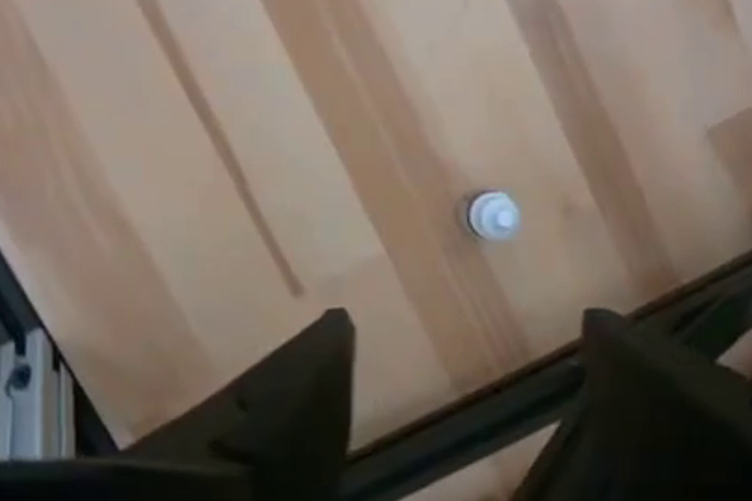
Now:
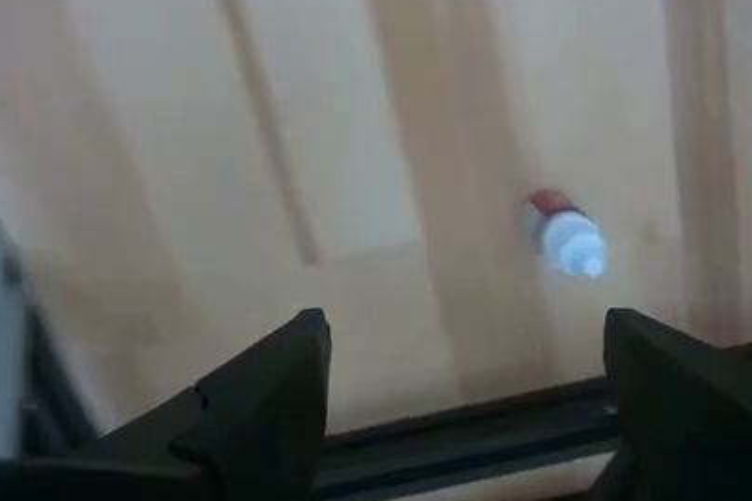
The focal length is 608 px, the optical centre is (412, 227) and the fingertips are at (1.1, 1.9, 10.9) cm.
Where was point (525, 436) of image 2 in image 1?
[514, 405]
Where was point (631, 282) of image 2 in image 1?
[572, 253]
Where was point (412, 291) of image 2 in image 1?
[387, 300]
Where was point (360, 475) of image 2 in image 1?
[373, 477]
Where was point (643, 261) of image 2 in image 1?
[573, 233]
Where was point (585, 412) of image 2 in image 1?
[561, 372]
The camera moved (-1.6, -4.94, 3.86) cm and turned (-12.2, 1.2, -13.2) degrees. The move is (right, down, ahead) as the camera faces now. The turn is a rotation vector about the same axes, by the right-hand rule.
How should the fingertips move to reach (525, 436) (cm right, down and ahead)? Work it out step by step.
In image 1: (514, 405)
Lens distortion: small
With the camera's turn undone = (514, 405) rotated by (12.2, -1.2, 13.2) degrees = (470, 288)
Disparity in y = 288 - 436 = -148 px
Pixels from centre = 288 - 227 = 61 px
Depth = (focal length * move down - pixels from centre * move ahead) / disparity = (608 * (-4.94) - 61 * 3.86) / (-148) = (-3003.52 - 235.46) / (-148) = -3238.98 / (-148) = 21.9 cm
Right of the camera = (x - centre x) * depth / focal length = (525 - 412) * 21.9 / 608 = 4.1 cm
Down from the camera = (y - centre y) * depth / focal length = (436 - 227) * 21.9 / 608 = 7.5 cm
From the fingertips = (right, down, depth) - fingertips = (4.1, 7.5, 21.9) - (1.1, 1.9, 10.9) = (3.0, 5.6, 11.0) cm
Is that point where the fingertips would close? no
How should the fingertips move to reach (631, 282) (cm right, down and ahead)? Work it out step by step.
In image 1: (572, 253)
Lens distortion: small
With the camera's turn undone = (572, 253) rotated by (12.2, -1.2, 13.2) degrees = (564, 159)
Disparity in y = 159 - 282 = -123 px
Pixels from centre = 159 - 227 = -68 px
Depth = (focal length * move down - pixels from centre * move ahead) / disparity = (608 * (-4.94) - (-68) * 3.86) / (-123) = (-3003.52 - (-262.48)) / (-123) = -2741.04 / (-123) = 22.3 cm
Right of the camera = (x - centre x) * depth / focal length = (631 - 412) * 22.3 / 608 = 8.0 cm
Down from the camera = (y - centre y) * depth / focal length = (282 - 227) * 22.3 / 608 = 2.0 cm
From the fingertips = (right, down, depth) - fingertips = (8.0, 2.0, 22.3) - (1.1, 1.9, 10.9) = (6.9, 0.1, 11.4) cm
Is that point where the fingertips would close? no
